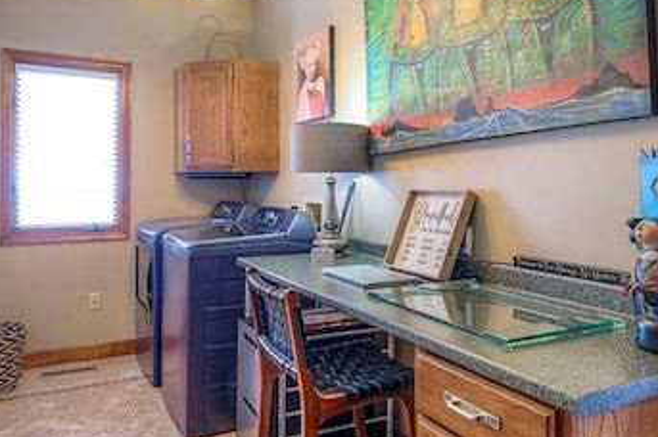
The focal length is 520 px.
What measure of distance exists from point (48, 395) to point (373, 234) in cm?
215

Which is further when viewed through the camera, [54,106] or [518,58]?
[54,106]

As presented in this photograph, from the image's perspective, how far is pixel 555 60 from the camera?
1.60m

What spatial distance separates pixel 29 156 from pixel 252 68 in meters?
1.62

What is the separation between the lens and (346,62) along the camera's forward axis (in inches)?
111

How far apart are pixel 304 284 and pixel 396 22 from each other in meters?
1.27

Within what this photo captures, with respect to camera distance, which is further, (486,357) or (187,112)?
(187,112)

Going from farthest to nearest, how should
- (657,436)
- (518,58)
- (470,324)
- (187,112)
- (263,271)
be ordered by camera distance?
(187,112)
(263,271)
(518,58)
(470,324)
(657,436)

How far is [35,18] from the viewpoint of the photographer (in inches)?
133

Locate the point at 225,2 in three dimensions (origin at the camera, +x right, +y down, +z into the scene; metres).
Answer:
(-0.81, -1.70, 3.95)

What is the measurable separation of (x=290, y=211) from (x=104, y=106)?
164 cm

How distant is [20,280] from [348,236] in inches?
88.8

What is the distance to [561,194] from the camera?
5.43 ft

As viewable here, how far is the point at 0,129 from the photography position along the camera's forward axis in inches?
132

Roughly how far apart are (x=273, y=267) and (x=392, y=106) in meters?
0.92

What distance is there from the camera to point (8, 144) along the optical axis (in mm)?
3374

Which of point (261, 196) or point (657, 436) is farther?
point (261, 196)

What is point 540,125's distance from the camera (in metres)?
1.68

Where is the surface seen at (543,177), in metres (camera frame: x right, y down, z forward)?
(0.71, -0.14, 1.71)

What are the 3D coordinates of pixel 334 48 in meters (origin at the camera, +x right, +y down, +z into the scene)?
(0.03, -0.98, 2.91)

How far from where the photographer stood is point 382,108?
8.11ft

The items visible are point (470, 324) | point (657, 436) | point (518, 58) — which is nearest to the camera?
point (657, 436)

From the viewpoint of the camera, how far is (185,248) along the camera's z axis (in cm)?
258
